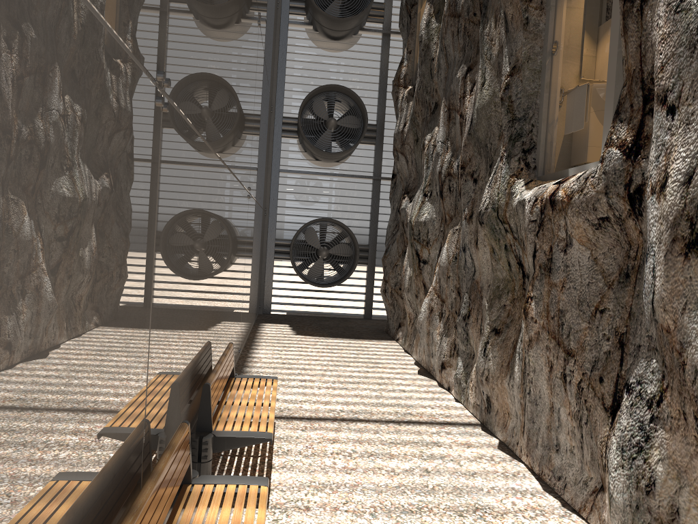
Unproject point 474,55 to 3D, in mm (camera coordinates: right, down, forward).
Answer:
(1662, -2740, 8032)

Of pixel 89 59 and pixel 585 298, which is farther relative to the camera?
pixel 585 298

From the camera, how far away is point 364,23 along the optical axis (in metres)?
14.8

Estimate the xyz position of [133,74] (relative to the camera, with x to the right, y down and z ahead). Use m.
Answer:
(-0.84, -0.73, 2.36)

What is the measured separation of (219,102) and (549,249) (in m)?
2.94

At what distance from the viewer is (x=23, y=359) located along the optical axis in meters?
1.51

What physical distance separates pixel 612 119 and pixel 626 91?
33 cm

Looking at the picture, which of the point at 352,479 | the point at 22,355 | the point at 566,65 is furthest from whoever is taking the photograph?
the point at 566,65

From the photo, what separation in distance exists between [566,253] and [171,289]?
3010mm

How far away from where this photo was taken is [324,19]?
45.7ft

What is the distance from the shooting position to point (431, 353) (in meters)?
8.89

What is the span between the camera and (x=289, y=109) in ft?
49.7

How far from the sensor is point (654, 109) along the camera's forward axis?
3.80m

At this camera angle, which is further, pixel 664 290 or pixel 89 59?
pixel 664 290

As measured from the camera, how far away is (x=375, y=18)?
49.8 feet

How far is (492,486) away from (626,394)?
1498mm

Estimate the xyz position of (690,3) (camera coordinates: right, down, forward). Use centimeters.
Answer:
(194, -147, 343)

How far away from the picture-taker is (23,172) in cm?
145

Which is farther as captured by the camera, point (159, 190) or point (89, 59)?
point (159, 190)

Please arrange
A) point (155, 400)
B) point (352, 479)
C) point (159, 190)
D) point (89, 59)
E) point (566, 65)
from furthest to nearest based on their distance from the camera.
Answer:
point (566, 65) → point (352, 479) → point (155, 400) → point (159, 190) → point (89, 59)

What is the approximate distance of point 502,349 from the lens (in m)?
6.12

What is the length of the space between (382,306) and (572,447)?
35.8 feet

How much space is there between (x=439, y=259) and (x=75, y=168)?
7261mm
